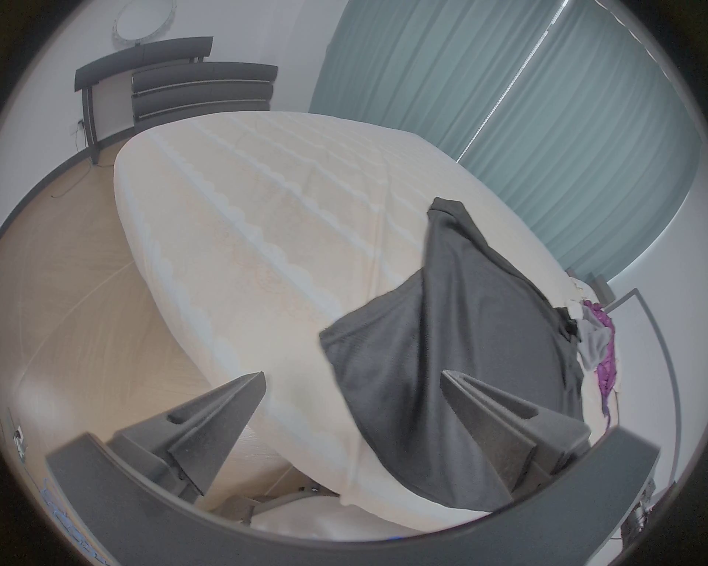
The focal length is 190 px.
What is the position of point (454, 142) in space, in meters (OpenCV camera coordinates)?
(0.780, -1.088, 1.161)

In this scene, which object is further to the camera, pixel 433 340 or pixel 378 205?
pixel 378 205

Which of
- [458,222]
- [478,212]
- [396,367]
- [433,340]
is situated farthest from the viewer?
[478,212]

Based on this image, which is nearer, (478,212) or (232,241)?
(232,241)

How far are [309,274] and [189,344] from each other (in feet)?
0.339

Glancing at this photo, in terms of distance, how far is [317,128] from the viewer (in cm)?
37.0

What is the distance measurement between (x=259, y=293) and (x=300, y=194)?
12.9cm

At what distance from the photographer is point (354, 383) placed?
0.353 ft

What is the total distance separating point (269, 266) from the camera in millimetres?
139

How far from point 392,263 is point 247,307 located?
13.5cm

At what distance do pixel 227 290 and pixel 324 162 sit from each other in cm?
24.3

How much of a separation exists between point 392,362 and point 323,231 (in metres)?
0.130

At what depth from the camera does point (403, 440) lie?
96 mm

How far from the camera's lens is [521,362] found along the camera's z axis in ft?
0.597

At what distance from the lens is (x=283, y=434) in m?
0.091

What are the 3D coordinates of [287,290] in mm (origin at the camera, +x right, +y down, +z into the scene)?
(-48, 6, 135)

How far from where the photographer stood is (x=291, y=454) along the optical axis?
0.087 meters

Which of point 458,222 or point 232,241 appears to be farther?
point 458,222

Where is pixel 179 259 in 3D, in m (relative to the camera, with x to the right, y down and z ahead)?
(-0.135, -0.018, 0.116)

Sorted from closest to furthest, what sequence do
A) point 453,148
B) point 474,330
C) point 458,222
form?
point 474,330
point 458,222
point 453,148

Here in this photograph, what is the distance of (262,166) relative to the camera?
0.668ft

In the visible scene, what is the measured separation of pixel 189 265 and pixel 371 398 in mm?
160

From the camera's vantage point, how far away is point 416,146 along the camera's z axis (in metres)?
0.704
